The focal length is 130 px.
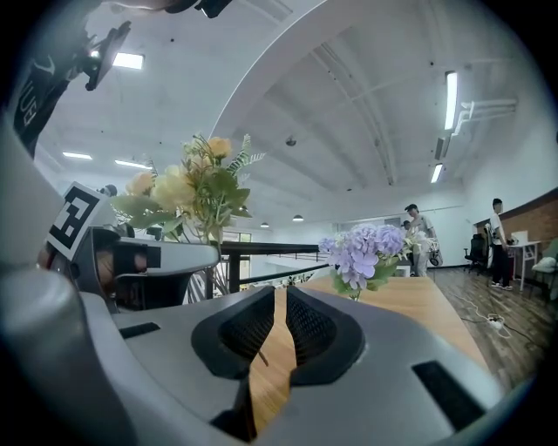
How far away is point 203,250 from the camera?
0.123 m

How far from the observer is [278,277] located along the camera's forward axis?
0.969 meters

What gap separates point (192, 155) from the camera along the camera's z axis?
12.2 cm

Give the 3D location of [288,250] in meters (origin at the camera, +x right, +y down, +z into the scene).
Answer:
(0.066, 0.225, 1.020)

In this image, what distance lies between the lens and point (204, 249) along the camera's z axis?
0.124 meters

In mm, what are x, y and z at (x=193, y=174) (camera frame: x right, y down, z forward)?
(-97, -53, 128)

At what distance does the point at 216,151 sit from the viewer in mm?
131

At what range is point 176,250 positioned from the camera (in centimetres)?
10.3

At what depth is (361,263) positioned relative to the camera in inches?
6.70

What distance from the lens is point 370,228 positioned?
0.167 metres

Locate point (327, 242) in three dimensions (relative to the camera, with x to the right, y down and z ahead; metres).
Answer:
(0.089, 0.039, 0.237)

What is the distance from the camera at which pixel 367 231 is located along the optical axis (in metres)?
0.168
